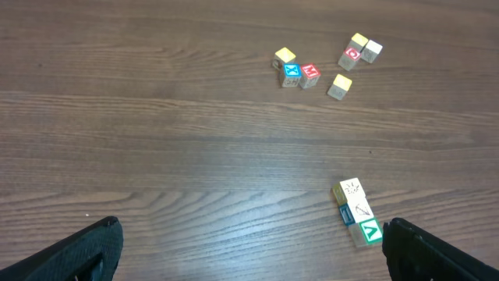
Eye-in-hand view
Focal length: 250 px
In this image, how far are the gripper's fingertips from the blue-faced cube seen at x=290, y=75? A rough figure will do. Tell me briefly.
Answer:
The gap between the jaw tips and the blue-faced cube seen at x=290, y=75 is about 396mm.
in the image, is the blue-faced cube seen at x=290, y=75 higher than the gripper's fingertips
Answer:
Yes.
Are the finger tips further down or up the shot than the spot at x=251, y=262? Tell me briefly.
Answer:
In the shot, the finger tips appear further up.
